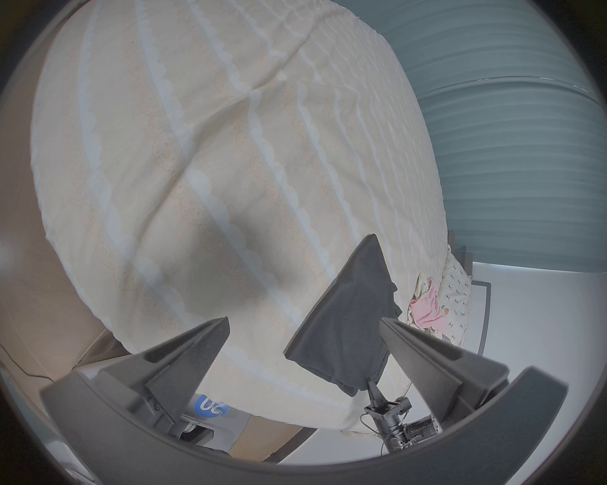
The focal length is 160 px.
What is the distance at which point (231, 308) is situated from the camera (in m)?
0.14

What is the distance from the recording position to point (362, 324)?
10.27 inches

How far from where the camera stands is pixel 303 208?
0.19 m

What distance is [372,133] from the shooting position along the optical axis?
0.28m

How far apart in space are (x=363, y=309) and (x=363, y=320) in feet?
0.07

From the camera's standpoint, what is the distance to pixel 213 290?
0.13 meters

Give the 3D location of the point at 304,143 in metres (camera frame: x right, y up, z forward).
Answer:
(0.002, 0.121, 0.180)

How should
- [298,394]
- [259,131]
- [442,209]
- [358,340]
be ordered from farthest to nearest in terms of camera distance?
[442,209] → [358,340] → [298,394] → [259,131]

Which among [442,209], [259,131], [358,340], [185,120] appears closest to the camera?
[185,120]

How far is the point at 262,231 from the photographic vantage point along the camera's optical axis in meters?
0.16

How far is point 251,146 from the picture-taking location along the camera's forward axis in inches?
5.56

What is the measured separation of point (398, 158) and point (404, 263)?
0.932 ft

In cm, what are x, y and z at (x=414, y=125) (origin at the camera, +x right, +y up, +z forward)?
(48.6, 51.2, 53.1)

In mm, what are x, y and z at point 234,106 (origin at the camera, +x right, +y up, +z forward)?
(-67, 133, 124)

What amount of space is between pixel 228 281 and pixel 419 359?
14.6cm

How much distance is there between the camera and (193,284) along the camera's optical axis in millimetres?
119

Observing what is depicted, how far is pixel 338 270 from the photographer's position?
22.8 cm

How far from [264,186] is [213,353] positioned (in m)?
0.14

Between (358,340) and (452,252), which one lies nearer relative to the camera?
(358,340)

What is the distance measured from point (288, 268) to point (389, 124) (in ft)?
1.48

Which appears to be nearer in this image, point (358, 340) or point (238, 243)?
point (238, 243)

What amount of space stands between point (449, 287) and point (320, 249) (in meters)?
1.31

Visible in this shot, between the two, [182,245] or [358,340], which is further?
[358,340]
